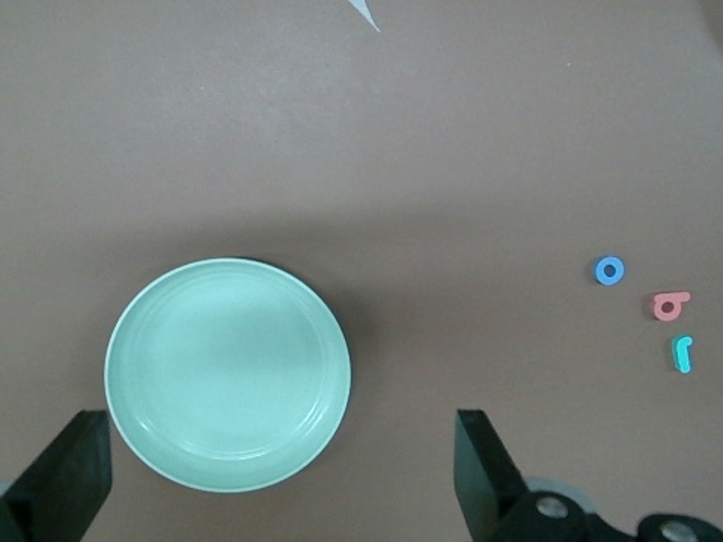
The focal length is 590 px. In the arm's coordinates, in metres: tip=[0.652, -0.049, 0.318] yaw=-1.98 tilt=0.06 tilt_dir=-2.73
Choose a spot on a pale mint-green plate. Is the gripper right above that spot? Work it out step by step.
Pale mint-green plate: at (228, 360)
Spot straight below the gripper: (293, 228)
Error right in the picture ≈ -0.058 m
Error up in the picture ≈ -0.111 m
Picture right, in the arm's axes = (cos(yaw), sin(yaw)) = (cos(-1.98), sin(-1.98)) = (-0.398, -0.917)
Picture up, in the arm's axes = (-sin(yaw), cos(yaw)) = (0.917, -0.398)
Move = error right * picture right + error up * picture up = -0.058 * (-0.398, -0.917) + (-0.111) * (0.917, -0.398) = (-0.079, 0.097) m
Target = tip + move = (0.652, -0.049) + (-0.079, 0.097) = (0.573, 0.048) m
Length of the move = sqrt((-0.079)^2 + 0.097^2) = 0.125 m
Lined up (within 0.02 m)? 0.125 >= 0.02, so no
